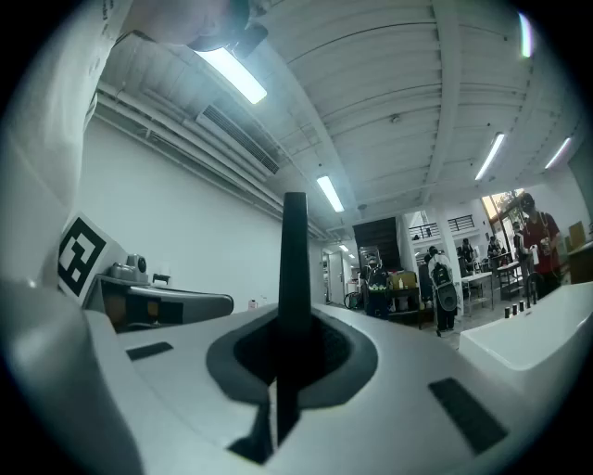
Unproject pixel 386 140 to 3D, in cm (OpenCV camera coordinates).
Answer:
(127.8, -134.1, 151.9)

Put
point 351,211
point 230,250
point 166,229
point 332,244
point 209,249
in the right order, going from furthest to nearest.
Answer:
1. point 332,244
2. point 351,211
3. point 230,250
4. point 209,249
5. point 166,229

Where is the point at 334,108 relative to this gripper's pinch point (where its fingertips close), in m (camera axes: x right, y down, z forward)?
(0.439, -1.484, 1.096)

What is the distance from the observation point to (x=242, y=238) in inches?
84.63

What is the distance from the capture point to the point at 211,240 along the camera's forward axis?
1.722 meters

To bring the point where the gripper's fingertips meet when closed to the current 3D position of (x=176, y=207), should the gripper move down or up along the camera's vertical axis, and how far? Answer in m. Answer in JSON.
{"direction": "up", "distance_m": 0.414}

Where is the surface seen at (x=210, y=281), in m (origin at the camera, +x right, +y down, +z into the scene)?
(-1.076, 0.572, 1.586)

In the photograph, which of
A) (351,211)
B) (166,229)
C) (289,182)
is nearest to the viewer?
(166,229)

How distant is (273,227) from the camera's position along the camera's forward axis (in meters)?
2.874

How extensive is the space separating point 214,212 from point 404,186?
11.625ft

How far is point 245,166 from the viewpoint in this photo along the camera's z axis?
1779 mm

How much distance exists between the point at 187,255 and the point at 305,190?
225.2 centimetres

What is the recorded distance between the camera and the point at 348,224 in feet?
12.043

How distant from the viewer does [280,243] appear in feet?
9.662

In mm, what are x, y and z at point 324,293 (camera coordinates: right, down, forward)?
(1034, 1989, 4641)

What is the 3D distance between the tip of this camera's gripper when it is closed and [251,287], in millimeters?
2208

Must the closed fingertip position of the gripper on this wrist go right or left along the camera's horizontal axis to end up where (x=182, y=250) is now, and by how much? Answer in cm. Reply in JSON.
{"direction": "left", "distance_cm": 132.5}

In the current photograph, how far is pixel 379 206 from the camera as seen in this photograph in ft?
10.366

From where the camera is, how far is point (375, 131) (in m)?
1.416

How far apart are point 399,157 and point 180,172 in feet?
10.663

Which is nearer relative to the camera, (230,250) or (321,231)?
(230,250)

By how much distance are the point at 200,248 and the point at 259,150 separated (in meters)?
1.473

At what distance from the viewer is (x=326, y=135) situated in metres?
1.428

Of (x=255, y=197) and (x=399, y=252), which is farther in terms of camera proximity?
(x=399, y=252)

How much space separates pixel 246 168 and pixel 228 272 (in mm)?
1488

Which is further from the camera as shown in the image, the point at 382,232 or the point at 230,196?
the point at 382,232

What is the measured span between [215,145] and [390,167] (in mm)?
2685
